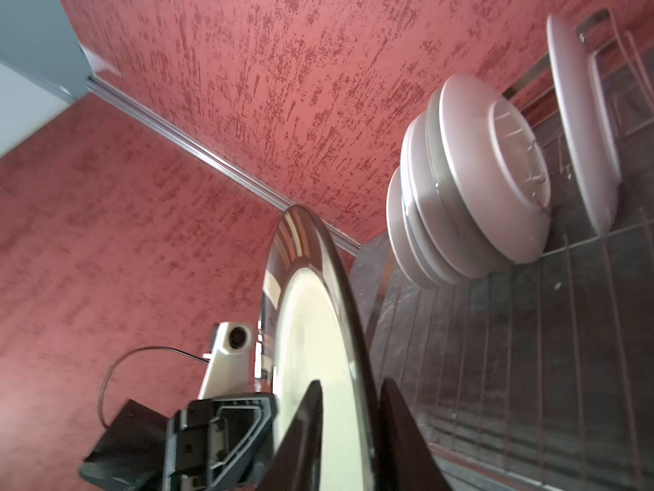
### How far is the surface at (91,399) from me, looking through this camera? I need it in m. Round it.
0.67

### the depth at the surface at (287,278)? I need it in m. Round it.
0.20

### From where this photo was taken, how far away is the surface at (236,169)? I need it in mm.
922

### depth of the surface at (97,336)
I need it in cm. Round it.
71

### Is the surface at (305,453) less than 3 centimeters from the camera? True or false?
False

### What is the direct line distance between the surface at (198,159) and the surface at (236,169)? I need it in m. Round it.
0.12

